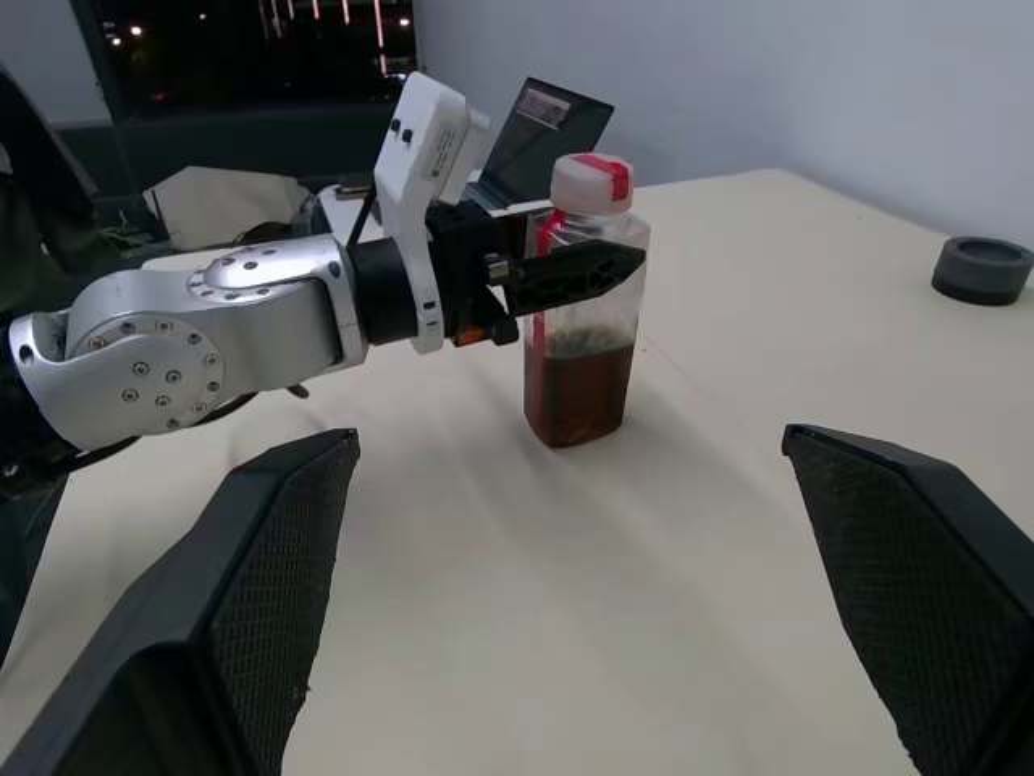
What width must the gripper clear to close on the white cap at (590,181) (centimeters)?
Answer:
approx. 3.7 cm
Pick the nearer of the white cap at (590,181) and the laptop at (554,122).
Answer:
the white cap
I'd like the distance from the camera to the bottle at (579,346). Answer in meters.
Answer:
approx. 0.340 m
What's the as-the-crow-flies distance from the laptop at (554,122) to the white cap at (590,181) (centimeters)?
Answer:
approx. 80.5 cm
